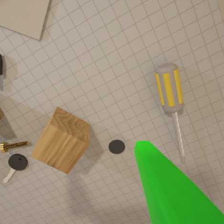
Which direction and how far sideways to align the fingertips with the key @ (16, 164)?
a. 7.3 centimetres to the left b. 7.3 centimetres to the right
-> a
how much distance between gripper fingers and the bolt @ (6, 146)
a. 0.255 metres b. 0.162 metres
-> b
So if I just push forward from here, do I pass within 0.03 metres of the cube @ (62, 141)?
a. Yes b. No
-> b
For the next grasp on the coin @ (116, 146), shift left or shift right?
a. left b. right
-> b
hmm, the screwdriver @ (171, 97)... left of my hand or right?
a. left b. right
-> b
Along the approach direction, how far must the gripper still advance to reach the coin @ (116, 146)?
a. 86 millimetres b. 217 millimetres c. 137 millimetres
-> a
